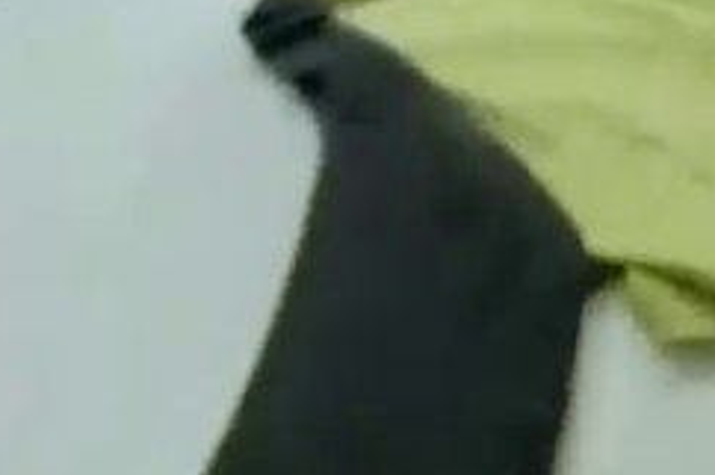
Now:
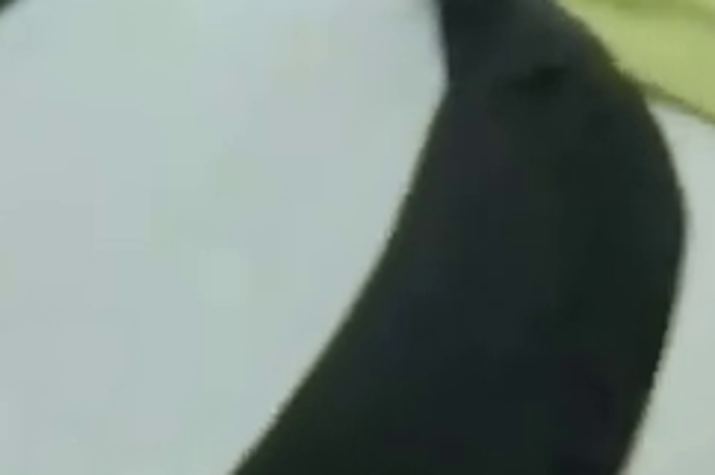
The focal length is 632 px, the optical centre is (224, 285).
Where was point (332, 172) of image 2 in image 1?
[111, 264]
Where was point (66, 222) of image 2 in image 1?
out of view
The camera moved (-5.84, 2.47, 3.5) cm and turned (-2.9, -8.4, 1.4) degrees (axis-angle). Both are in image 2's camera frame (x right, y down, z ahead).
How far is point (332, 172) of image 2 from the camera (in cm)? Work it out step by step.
In image 1: (111, 264)
Lens distortion: small
With the camera's turn undone = (111, 264) rotated by (2.9, 8.4, -1.4) degrees = (204, 234)
Parallax in x = 204 − 332 = -128 px
Pixels from centre = 204 − 224 = -20 px
Depth = (focal length × move right − pixels from centre × move ahead) ÷ parallax = (632 × (-5.84) − (-20) × 3.5) ÷ (-128) = (-3690.88 − (-70)) ÷ (-128) = -3620.88 ÷ (-128) = 28.3 cm
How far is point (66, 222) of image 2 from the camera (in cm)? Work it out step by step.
In image 1: out of view, so can't triangulate
Depth ≈ 36.2 cm
